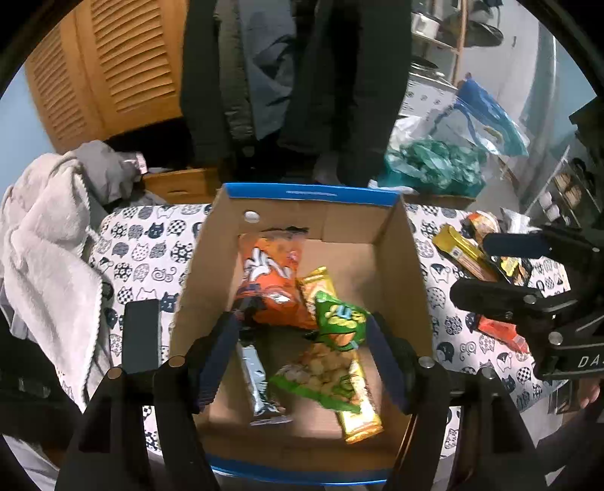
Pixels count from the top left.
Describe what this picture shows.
A gripper is positioned over an open cardboard box holding several colourful snack packages, with more packages to the right and clothes hanging behind.
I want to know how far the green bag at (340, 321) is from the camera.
Around 8.3 inches.
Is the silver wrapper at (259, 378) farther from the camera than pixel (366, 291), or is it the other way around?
Pixel (366, 291) is deeper.
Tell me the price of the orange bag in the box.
Can't tell from the photo.
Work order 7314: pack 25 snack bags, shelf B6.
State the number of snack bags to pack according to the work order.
25 snack bags
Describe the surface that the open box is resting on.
It rests on a white surface with a dark pattern of cats and round shapes.
